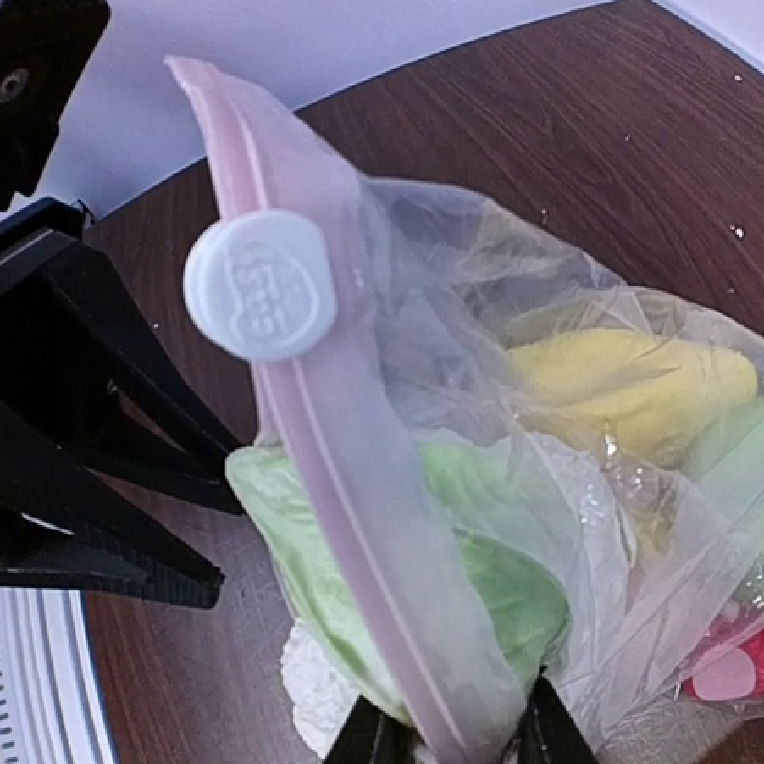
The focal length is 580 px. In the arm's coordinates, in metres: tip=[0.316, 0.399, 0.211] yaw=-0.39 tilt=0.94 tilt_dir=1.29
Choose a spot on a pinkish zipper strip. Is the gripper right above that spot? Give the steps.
Pinkish zipper strip: pixel (344, 503)
Spot straight below the gripper: (468, 705)
Error right in the image ≈ -0.007 m
Error up in the image ≈ 0.024 m
Image right, in the arm's axes = (cos(yaw), sin(yaw)) = (cos(-0.39), sin(-0.39)) = (0.925, -0.380)
Image up, in the arm's axes = (-sin(yaw), cos(yaw)) = (0.380, 0.925)
Move = error right × image right + error up × image up = -0.007 × (0.925, -0.380) + 0.024 × (0.380, 0.925) = (0.003, 0.025) m
Target = tip + move = (0.316, 0.399) + (0.003, 0.025) = (0.319, 0.424) m
Length of the move = √(0.003² + 0.025²) = 0.025 m
Lined up (within 0.02 m)? 0.025 ≥ 0.02, so no
